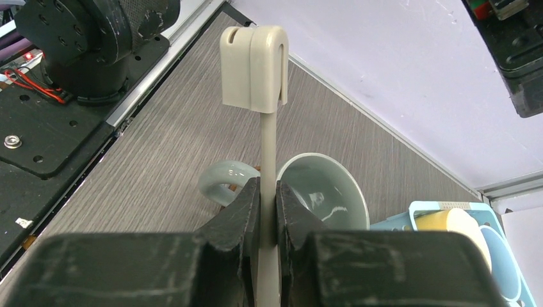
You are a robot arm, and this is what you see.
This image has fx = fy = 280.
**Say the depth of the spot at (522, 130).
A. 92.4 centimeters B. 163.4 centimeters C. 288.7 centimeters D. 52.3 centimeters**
D

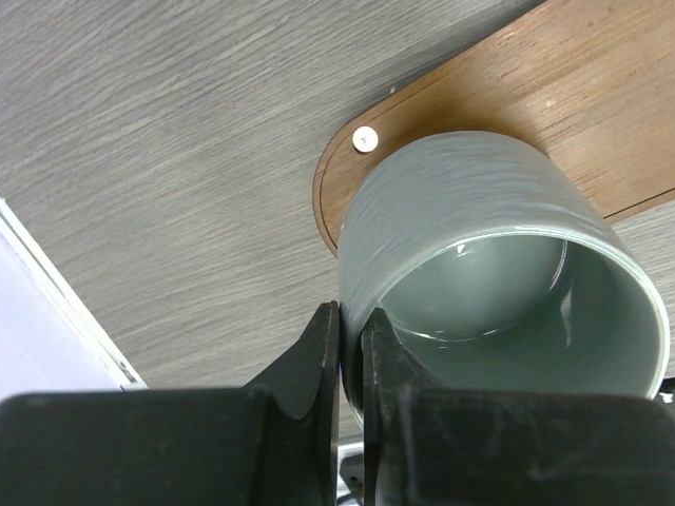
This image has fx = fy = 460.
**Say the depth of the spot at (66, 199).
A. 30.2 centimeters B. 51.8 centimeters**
A

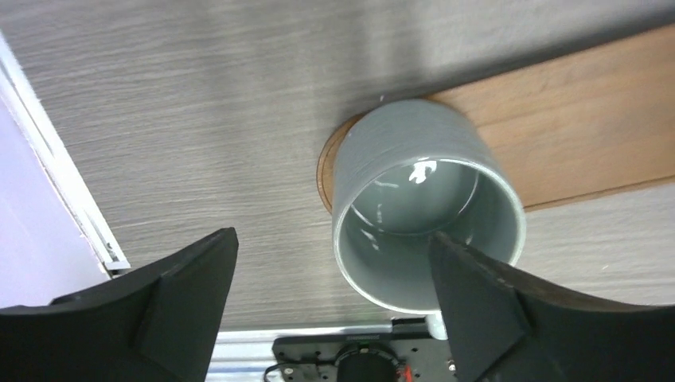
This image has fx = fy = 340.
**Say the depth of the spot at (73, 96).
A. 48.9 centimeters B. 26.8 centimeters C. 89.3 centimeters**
B

